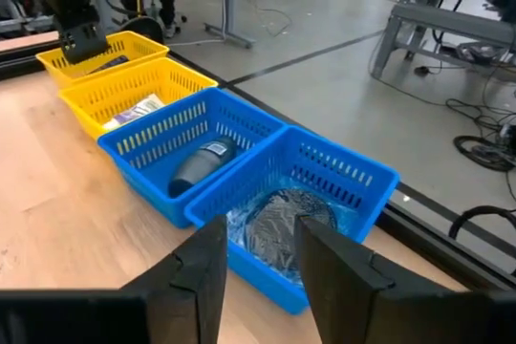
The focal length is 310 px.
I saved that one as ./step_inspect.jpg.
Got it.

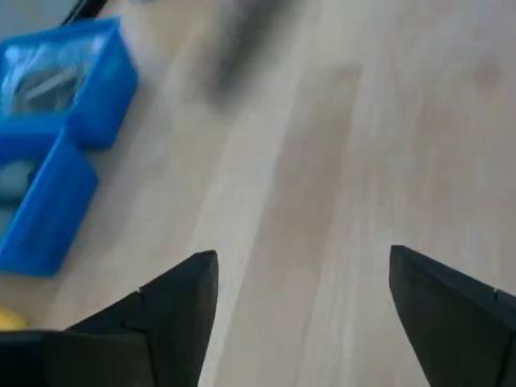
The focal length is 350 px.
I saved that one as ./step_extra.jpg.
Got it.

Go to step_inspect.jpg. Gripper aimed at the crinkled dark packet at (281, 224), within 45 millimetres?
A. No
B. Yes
A. No

